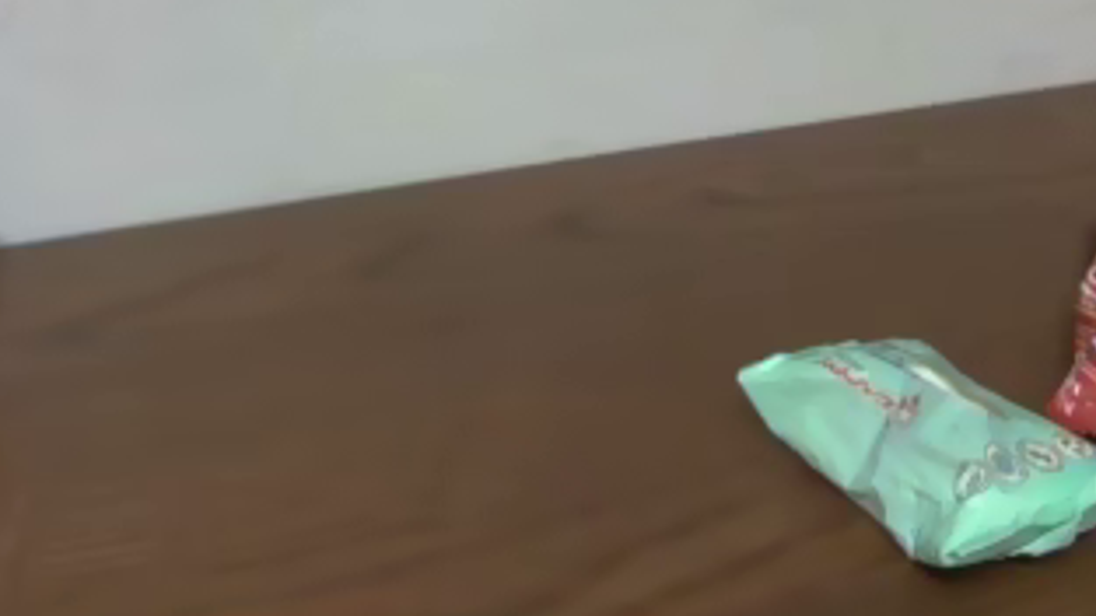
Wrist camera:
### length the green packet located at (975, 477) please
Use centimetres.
Based on the photo, the length of the green packet located at (975, 477) is estimated at 11.5 cm.

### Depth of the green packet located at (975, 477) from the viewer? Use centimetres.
The estimated depth of the green packet located at (975, 477) from the camera is 32.5 cm.

